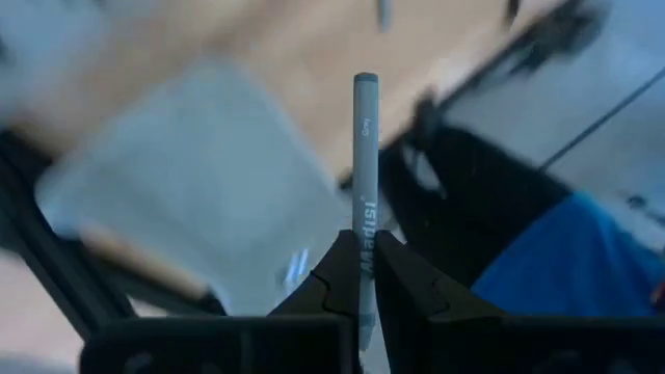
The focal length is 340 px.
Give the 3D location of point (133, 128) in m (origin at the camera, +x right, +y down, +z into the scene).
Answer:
(-0.151, -0.046, 0.250)

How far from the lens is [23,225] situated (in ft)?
0.67

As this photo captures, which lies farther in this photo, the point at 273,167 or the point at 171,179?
the point at 273,167

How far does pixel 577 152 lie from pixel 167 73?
2421 millimetres

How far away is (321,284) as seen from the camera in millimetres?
70

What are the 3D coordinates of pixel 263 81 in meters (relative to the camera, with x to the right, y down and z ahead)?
(-0.058, -0.088, 0.272)

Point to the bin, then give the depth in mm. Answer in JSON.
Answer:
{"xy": [187, 178], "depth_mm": 287}

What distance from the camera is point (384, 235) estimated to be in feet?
0.33

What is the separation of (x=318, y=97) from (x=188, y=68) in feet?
0.35

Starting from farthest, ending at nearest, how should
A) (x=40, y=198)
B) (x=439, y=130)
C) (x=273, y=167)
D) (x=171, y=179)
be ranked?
1. (x=439, y=130)
2. (x=273, y=167)
3. (x=171, y=179)
4. (x=40, y=198)

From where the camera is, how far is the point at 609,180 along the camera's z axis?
2.41 metres

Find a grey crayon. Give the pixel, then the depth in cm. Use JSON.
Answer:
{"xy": [365, 156], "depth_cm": 9.9}

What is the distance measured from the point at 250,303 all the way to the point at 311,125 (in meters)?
0.20

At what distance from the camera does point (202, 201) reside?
0.996ft

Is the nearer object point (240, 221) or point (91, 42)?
point (91, 42)

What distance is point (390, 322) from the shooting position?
81 millimetres

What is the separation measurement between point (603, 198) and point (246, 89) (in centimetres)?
310.4

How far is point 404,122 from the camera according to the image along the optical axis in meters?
0.36

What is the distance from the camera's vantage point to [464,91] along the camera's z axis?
37.0 cm
